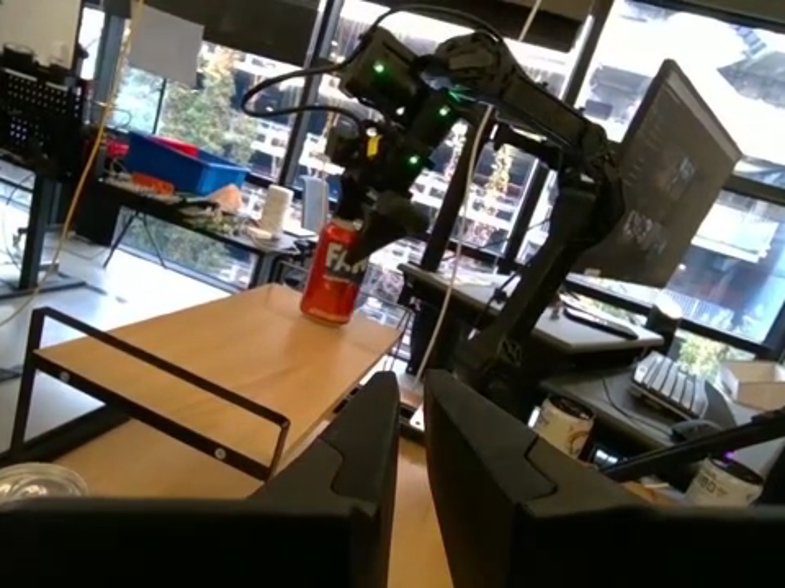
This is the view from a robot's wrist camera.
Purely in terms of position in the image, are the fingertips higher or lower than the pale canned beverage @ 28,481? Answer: higher
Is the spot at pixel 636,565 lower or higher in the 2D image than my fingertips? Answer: lower
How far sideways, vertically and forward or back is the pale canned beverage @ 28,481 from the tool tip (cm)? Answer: 19.6 cm to the left, 14.1 cm down and 14.5 cm forward
